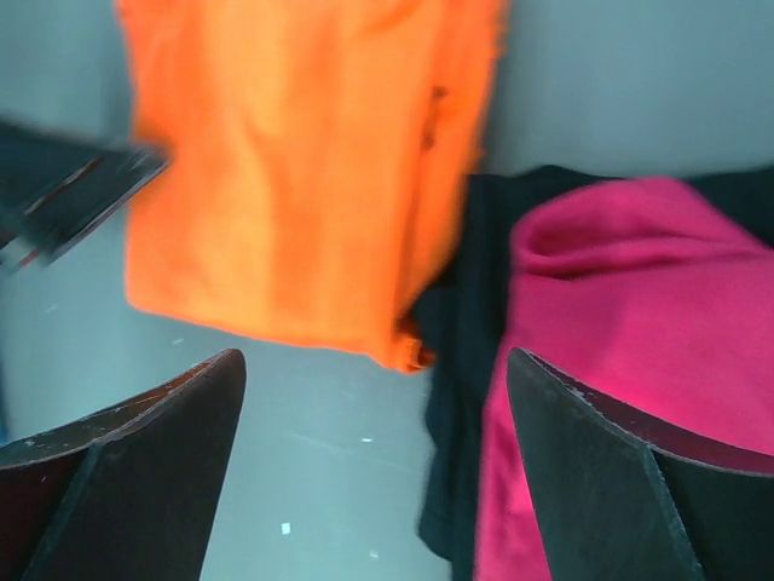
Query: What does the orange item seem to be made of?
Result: It seems to be made of soft fabric.
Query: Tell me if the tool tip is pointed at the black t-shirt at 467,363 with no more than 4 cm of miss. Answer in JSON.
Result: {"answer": false}
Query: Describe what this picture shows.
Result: Two dark gripper fingers reach over a grey surface where orange, black and pink cloth items lie, with a blurry dark object at the left edge.
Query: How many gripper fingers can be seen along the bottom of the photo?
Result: There are two gripper fingers.
